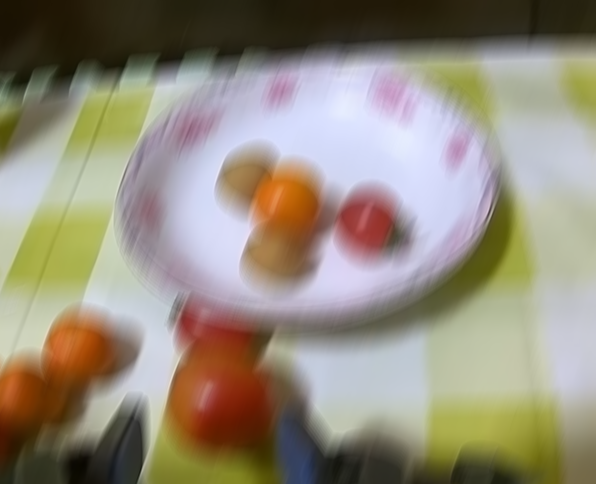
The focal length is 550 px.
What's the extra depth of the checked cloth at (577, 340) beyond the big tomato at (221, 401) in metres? 0.031 m
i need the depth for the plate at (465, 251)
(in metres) 0.216 m
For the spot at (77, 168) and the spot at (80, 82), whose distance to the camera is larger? the spot at (80, 82)
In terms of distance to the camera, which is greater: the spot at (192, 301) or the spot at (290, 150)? the spot at (290, 150)
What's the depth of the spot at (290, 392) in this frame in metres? 0.229 m
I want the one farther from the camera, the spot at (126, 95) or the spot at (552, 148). the spot at (126, 95)
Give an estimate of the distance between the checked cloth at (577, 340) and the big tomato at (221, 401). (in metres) 0.158 m
